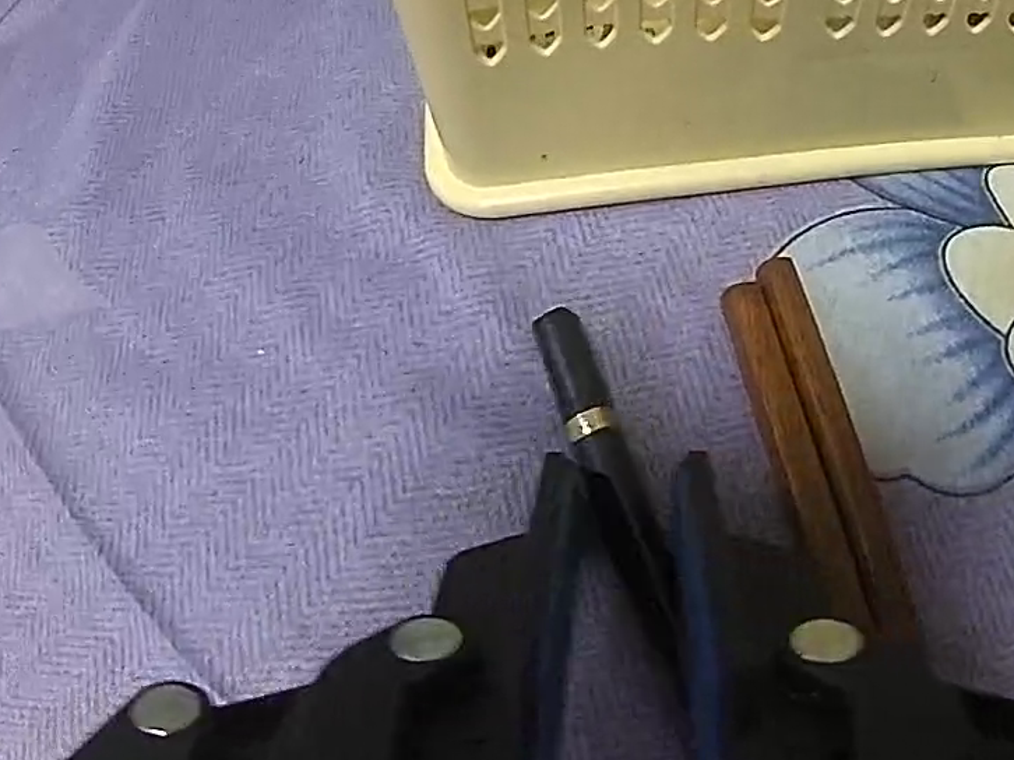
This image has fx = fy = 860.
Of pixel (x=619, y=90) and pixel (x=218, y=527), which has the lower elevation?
It's pixel (x=218, y=527).
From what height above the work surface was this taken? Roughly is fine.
It's 13 cm up.
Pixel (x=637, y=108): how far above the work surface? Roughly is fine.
Its height is 2 cm.
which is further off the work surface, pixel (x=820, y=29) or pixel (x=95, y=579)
Pixel (x=820, y=29) is higher.
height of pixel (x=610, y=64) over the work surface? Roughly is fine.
Its height is 3 cm.
